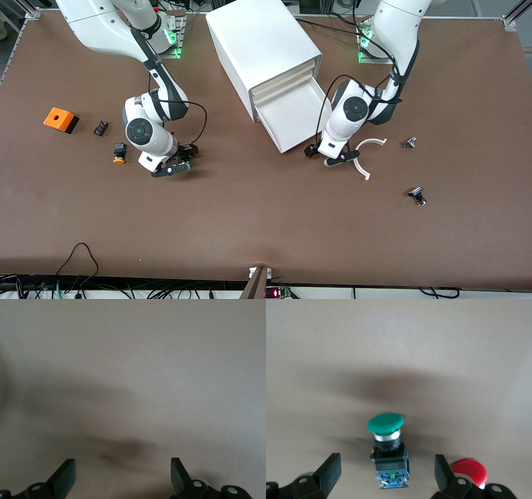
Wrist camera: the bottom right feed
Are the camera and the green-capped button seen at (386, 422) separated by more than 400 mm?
No.
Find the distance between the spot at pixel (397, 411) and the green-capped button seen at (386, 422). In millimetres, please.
26 mm.
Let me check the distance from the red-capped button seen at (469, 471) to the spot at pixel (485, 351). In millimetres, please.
131 mm.
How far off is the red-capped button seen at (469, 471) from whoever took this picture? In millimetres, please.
179 mm.
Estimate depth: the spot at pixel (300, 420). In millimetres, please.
190 mm.
